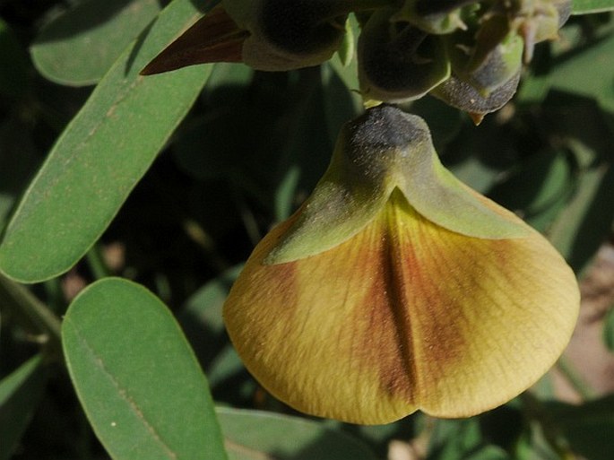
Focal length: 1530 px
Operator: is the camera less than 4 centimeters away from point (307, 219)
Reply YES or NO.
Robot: NO.
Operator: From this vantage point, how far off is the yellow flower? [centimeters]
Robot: Around 9.4 centimeters.
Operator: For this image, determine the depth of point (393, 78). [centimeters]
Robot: Around 8.9 centimeters.
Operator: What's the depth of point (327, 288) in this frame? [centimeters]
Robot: Around 9.4 centimeters.
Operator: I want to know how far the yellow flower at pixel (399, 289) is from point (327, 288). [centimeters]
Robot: Around 0.4 centimeters.
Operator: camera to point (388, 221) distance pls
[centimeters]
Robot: Around 9.6 centimeters.
